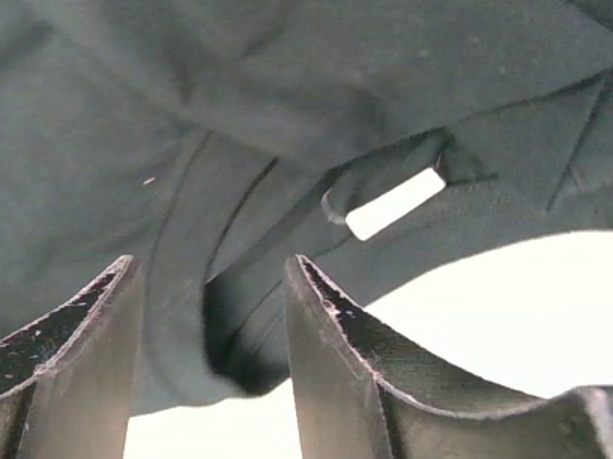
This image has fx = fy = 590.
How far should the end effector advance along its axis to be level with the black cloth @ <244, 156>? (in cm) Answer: Roughly 5.6 centimeters.
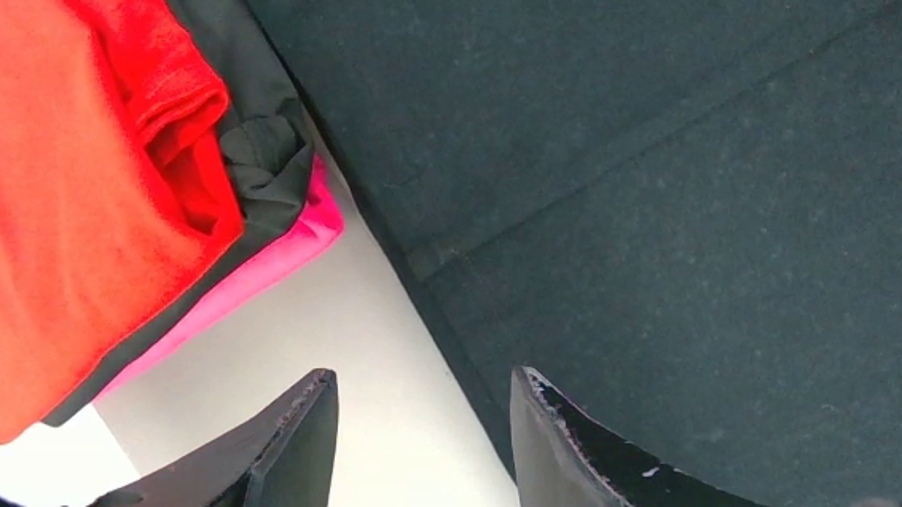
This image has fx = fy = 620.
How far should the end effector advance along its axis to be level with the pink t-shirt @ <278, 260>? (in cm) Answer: Roughly 9.4 centimeters.
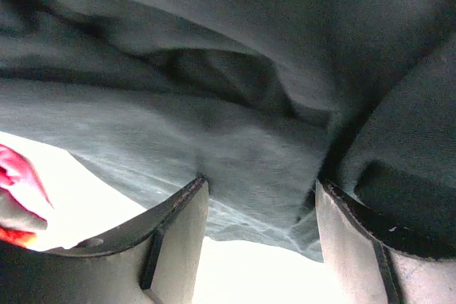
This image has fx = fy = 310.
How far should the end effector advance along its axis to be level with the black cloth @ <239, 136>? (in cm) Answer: Roughly 0.8 centimeters.
